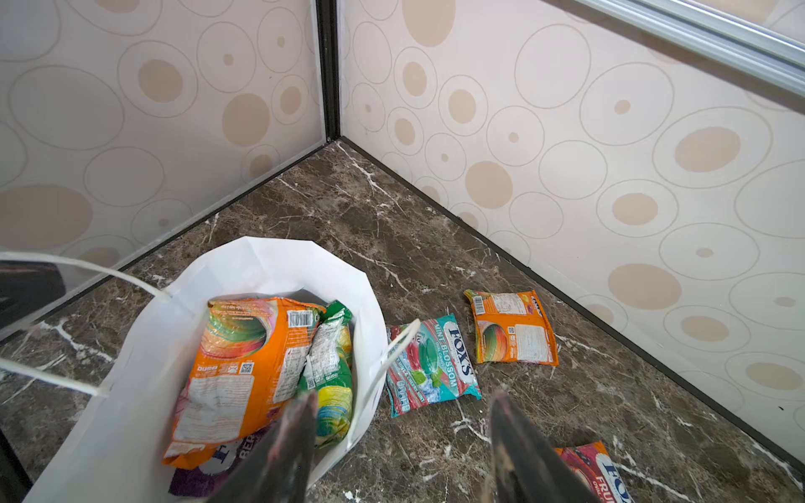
Assuming the teal mint packet at [430, 361] and the orange packet at [244, 361] were identical in real size, which would cover fewer pixels, the orange packet at [244, 361] or the teal mint packet at [430, 361]?
Answer:
The teal mint packet
With a left-right mirroring error, which side of the gripper would the teal mint packet at [430, 361] show up on in the camera image, left or right?
Answer:
Left
Would it be correct to say the orange packet at [244, 361] sits farther from the lens than the teal mint packet at [430, 361]?
Answer:
No
Turn this picture upside down. Is the teal mint packet at [430, 361] then on the right or left of the orange packet at [244, 361]?
Answer:
Left
